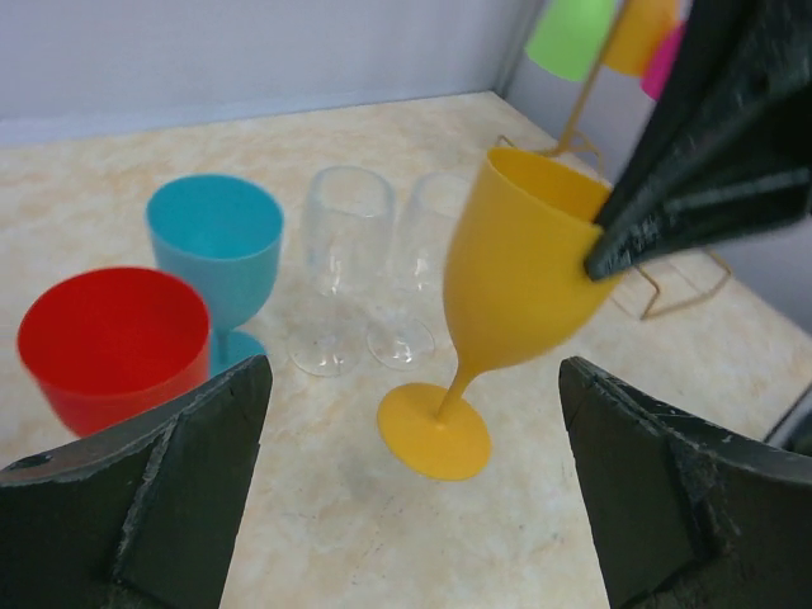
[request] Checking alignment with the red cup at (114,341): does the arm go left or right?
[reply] left
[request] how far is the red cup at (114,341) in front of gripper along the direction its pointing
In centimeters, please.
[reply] 8.3
